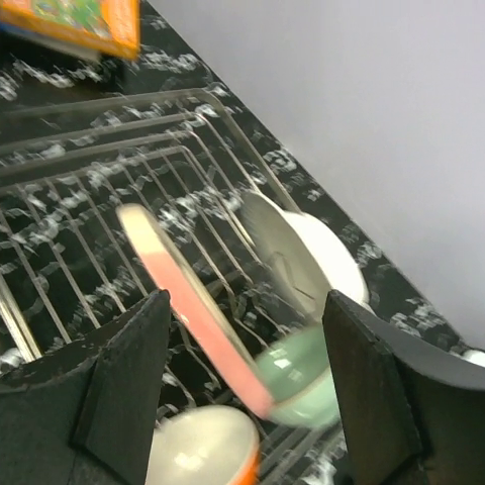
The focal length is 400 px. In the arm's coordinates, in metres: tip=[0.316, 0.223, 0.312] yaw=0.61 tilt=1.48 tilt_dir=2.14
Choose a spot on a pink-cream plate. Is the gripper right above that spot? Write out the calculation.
Pink-cream plate: at (190, 304)
Going straight down, the gripper lands at: (118, 429)
Gap right in the image ~ 0.007 m
Gap up in the image ~ 0.045 m
Image right, in the arm's axes = (cos(yaw), sin(yaw)) = (cos(0.61), sin(0.61)) = (0.820, 0.573)
Image up, in the arm's axes = (-sin(yaw), cos(yaw)) = (-0.573, 0.820)
Move = gap right * image right + gap up * image up = 0.007 * (0.820, 0.573) + 0.045 * (-0.573, 0.820) = (-0.020, 0.041) m
Goal = tip + move = (0.316, 0.223) + (-0.020, 0.041) = (0.296, 0.264) m
Length of the move = sqrt((-0.020)**2 + 0.041**2) = 0.046 m
Lined up (within 0.02 m)? 0.046 >= 0.02, so no
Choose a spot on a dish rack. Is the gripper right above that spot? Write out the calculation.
Dish rack: at (55, 216)
Going straight down, the gripper lands at: (118, 429)
Gap right in the image ~ -0.109 m
Gap up in the image ~ 0.212 m
Image right, in the arm's axes = (cos(yaw), sin(yaw)) = (cos(0.61), sin(0.61)) = (0.820, 0.573)
Image up, in the arm's axes = (-sin(yaw), cos(yaw)) = (-0.573, 0.820)
Move = gap right * image right + gap up * image up = -0.109 * (0.820, 0.573) + 0.212 * (-0.573, 0.820) = (-0.211, 0.111) m
Goal = tip + move = (0.316, 0.223) + (-0.211, 0.111) = (0.105, 0.334) m
Length of the move = sqrt((-0.211)**2 + 0.111**2) = 0.238 m
Lined up (within 0.02 m)? 0.238 >= 0.02, so no
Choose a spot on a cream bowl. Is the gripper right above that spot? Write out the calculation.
Cream bowl: at (200, 453)
Going straight down, the gripper lands at: (118, 429)
Gap right in the image ~ 0.064 m
Gap up in the image ~ -0.024 m
Image right, in the arm's axes = (cos(yaw), sin(yaw)) = (cos(0.61), sin(0.61)) = (0.820, 0.573)
Image up, in the arm's axes = (-sin(yaw), cos(yaw)) = (-0.573, 0.820)
Move = gap right * image right + gap up * image up = 0.064 * (0.820, 0.573) + (-0.024) * (-0.573, 0.820) = (0.066, 0.017) m
Goal = tip + move = (0.316, 0.223) + (0.066, 0.017) = (0.382, 0.240) m
Length of the move = sqrt(0.066**2 + 0.017**2) = 0.068 m
Lined up (within 0.02 m)? 0.068 >= 0.02, so no
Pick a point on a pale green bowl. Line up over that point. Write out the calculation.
Pale green bowl: at (305, 377)
Going straight down, the gripper lands at: (118, 429)
Gap right in the image ~ 0.161 m
Gap up in the image ~ 0.046 m
Image right, in the arm's axes = (cos(yaw), sin(yaw)) = (cos(0.61), sin(0.61)) = (0.820, 0.573)
Image up, in the arm's axes = (-sin(yaw), cos(yaw)) = (-0.573, 0.820)
Move = gap right * image right + gap up * image up = 0.161 * (0.820, 0.573) + 0.046 * (-0.573, 0.820) = (0.106, 0.130) m
Goal = tip + move = (0.316, 0.223) + (0.106, 0.130) = (0.422, 0.353) m
Length of the move = sqrt(0.106**2 + 0.130**2) = 0.168 m
Already lined up (within 0.02 m)? 0.168 >= 0.02, so no
